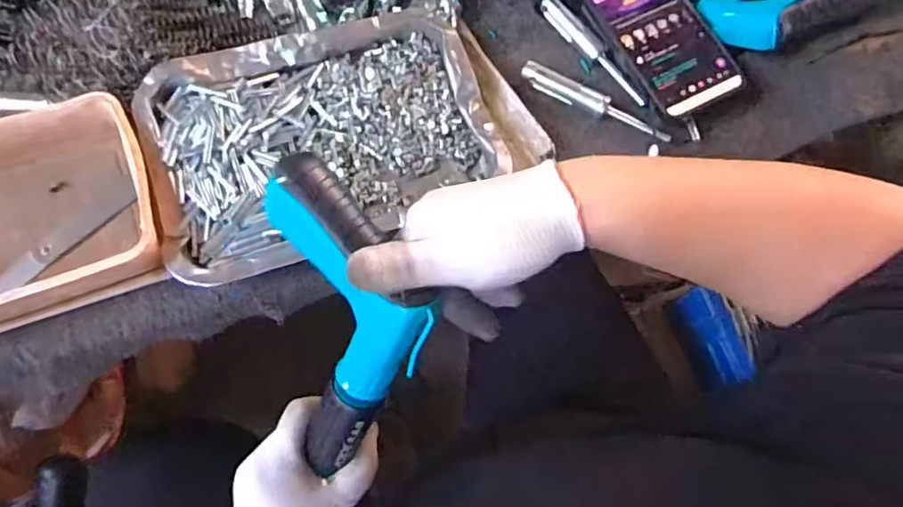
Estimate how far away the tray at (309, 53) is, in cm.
45.3
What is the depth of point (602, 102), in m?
0.476
